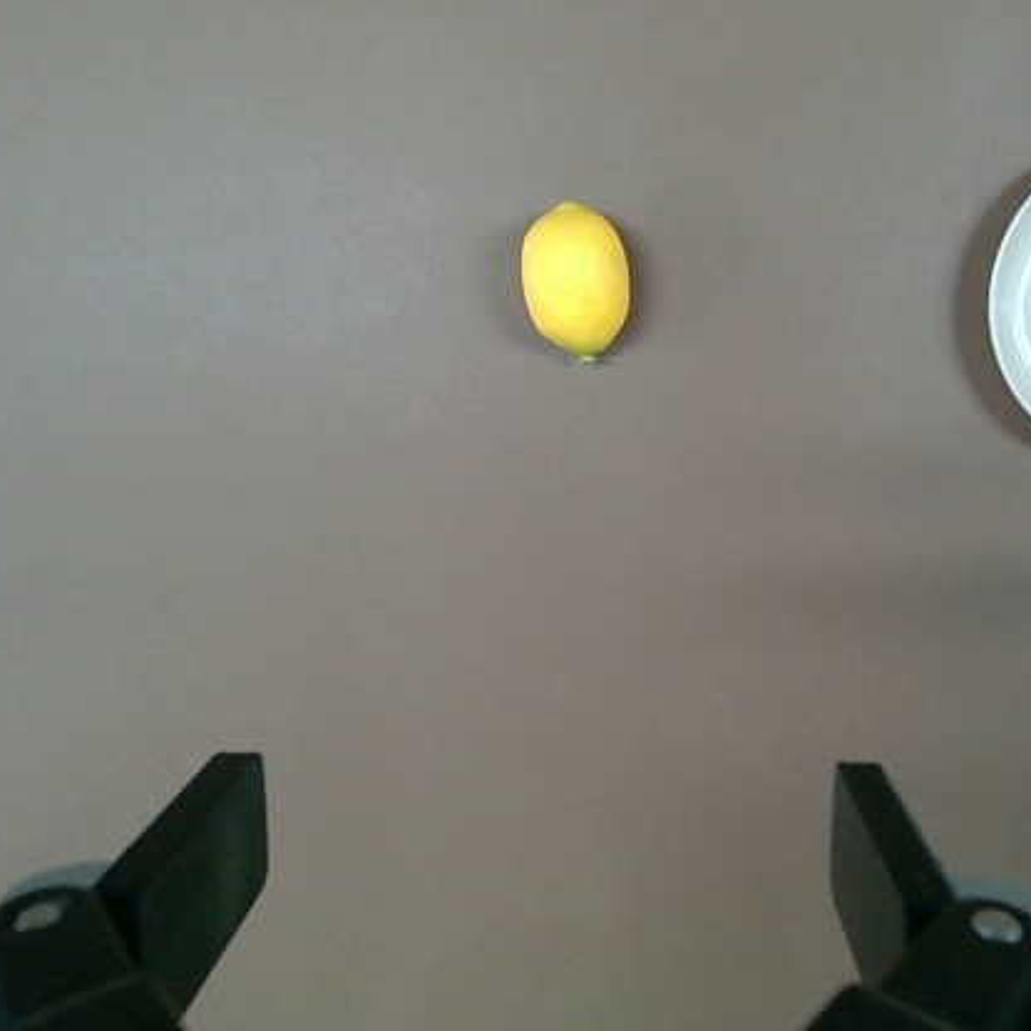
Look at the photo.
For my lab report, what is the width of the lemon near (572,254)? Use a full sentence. To grasp the lemon near (572,254), the gripper must open about 5.9 cm.
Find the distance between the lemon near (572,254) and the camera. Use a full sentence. The lemon near (572,254) appears at a camera distance of 53.7 cm.
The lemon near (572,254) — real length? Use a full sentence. Measured along its longest side, the lemon near (572,254) is about 8.6 cm.
